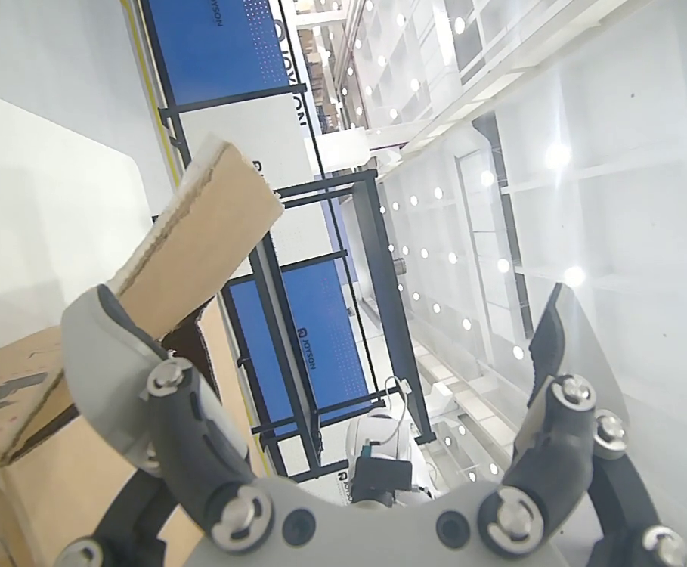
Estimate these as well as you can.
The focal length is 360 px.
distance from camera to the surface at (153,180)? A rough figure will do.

2.42 m

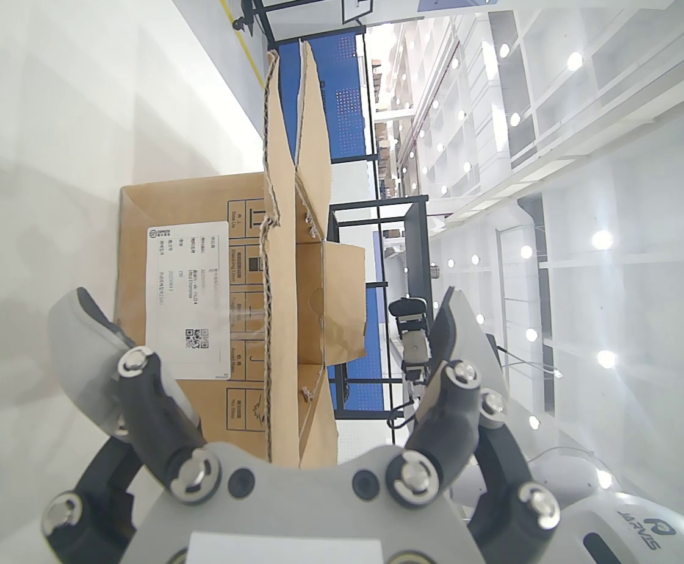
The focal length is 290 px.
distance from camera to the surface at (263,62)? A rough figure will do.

2.85 m

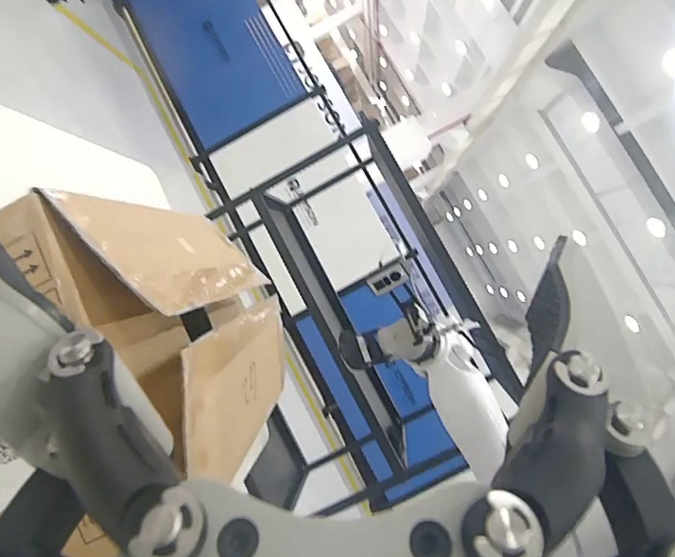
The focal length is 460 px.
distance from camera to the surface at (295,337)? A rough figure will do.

3.38 m

